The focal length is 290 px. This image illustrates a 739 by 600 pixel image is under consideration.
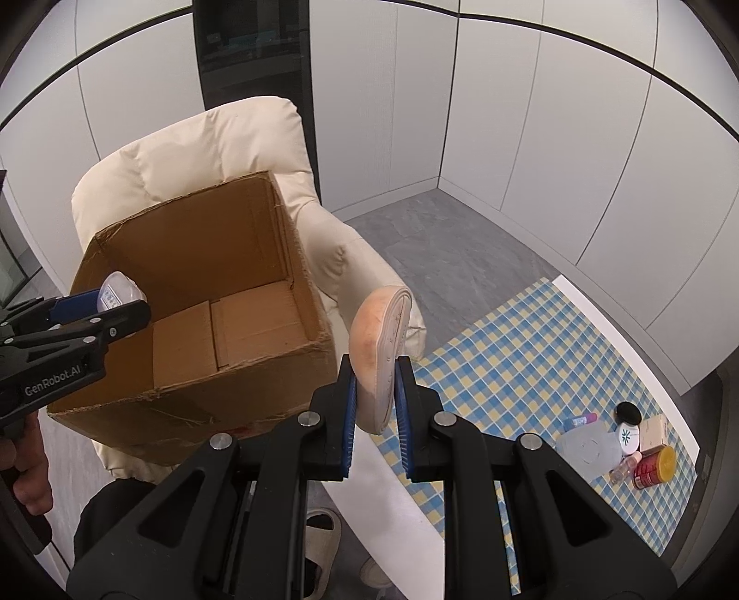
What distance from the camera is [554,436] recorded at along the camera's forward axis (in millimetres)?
281

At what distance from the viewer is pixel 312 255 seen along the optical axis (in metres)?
0.463

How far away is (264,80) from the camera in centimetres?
67.5

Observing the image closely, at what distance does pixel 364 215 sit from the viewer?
1373 millimetres

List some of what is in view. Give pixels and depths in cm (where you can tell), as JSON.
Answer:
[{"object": "blue-and-yellow checked table", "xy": [531, 365], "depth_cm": 35.5}, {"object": "yellow lid", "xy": [667, 465]}, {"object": "black round cap", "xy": [628, 412]}, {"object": "clear plastic lid", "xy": [589, 450]}]

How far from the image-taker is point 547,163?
94.3 centimetres

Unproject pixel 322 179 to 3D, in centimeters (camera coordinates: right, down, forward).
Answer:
(-20.1, -46.4, 110.2)

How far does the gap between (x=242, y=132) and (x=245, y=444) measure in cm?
54.5

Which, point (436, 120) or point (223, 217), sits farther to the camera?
point (436, 120)

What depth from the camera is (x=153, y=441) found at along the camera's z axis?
191mm

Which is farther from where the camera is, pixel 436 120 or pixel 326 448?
pixel 436 120

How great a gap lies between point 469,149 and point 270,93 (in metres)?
0.983

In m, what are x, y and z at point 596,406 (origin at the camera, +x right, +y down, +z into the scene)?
(0.337, 0.172, 0.299)

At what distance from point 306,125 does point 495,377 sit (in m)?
0.983

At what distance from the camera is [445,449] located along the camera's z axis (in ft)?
0.217

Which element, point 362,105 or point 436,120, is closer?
point 362,105

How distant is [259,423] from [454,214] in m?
1.369

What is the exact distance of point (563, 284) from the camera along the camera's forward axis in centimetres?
46.2
